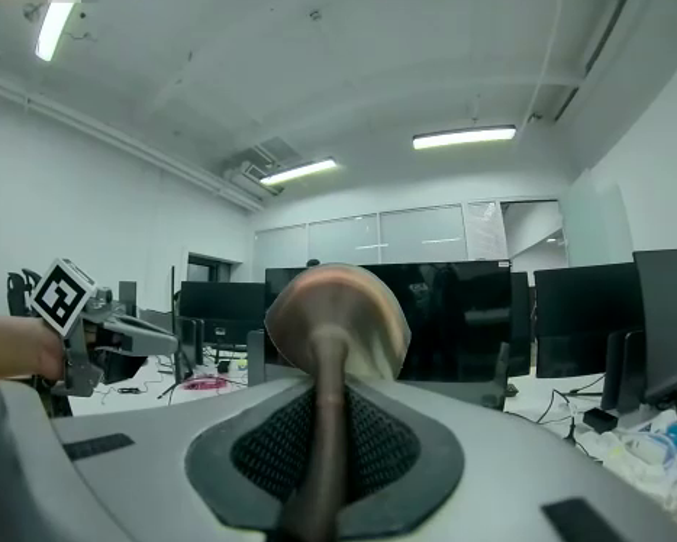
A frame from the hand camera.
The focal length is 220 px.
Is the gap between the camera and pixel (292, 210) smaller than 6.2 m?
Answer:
yes
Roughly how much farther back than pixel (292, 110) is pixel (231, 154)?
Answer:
0.69 m
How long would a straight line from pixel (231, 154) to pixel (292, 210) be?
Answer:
1.48 m
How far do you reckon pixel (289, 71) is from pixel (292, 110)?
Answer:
0.62 m
